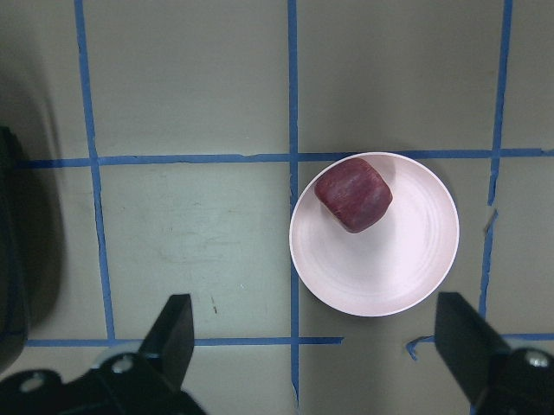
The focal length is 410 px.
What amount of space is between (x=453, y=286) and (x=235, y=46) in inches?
15.43

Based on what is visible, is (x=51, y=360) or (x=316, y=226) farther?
(x=51, y=360)

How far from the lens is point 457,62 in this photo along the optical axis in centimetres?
45.8

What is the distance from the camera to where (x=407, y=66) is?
0.459 metres

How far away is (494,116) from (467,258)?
0.173m

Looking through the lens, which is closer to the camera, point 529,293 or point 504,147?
point 504,147

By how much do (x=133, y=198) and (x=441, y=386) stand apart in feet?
1.528

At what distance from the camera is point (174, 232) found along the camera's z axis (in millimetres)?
498

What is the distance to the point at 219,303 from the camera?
1.693 ft

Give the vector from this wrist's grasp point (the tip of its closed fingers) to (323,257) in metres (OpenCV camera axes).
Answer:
(0.037, 0.024, 0.336)

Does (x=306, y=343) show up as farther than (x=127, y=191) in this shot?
Yes

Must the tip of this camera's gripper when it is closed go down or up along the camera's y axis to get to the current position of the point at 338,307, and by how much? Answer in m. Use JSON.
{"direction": "down", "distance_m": 0.084}

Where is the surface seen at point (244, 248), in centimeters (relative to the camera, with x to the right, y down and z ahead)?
(-4.9, 5.3, 50.2)

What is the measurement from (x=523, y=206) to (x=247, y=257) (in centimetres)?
34.2

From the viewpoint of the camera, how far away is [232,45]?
0.456m

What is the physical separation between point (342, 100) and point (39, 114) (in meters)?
0.353

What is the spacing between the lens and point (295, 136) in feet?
1.560

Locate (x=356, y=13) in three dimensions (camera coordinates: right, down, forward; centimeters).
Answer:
(8.0, -21.4, 44.9)

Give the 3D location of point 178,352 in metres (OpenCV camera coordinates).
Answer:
(-0.033, 0.046, 0.127)

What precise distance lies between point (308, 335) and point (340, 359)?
0.179ft

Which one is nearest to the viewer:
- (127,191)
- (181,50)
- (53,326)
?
(181,50)

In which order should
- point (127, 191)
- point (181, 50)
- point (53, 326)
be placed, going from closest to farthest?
point (181, 50) → point (127, 191) → point (53, 326)

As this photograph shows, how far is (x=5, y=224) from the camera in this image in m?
0.439

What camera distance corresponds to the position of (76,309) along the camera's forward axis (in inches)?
20.41

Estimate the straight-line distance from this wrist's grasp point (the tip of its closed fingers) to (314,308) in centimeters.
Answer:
37.0

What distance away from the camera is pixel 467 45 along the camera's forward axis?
455mm

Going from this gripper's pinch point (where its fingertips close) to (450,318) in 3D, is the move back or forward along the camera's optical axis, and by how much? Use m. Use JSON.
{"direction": "back", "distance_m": 0.026}
